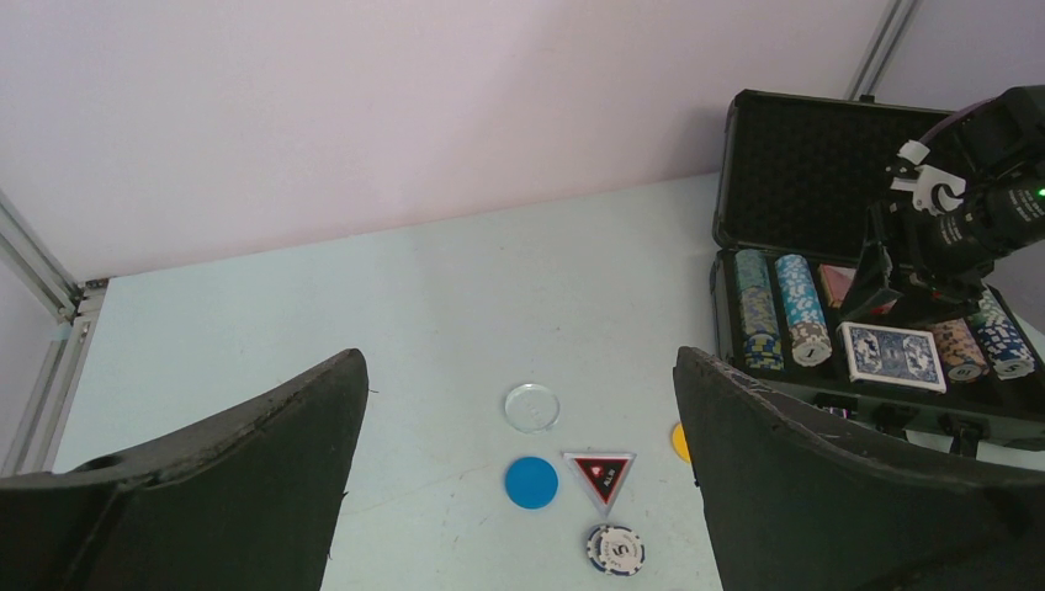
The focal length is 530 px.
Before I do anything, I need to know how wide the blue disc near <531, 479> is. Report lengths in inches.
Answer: About 1.9 in.
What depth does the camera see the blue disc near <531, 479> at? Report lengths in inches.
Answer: About 19.7 in.
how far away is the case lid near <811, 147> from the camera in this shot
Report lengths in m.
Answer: About 0.670 m.
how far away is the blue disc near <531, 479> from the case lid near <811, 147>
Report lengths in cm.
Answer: About 53.8 cm.
